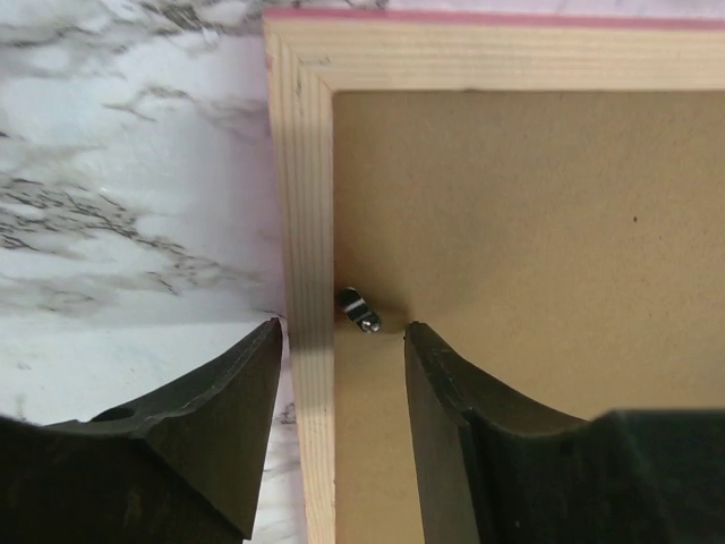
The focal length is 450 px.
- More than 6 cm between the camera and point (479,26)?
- Yes
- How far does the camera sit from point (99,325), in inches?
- 5.7 in
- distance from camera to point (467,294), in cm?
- 15.6 cm
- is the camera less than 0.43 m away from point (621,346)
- Yes
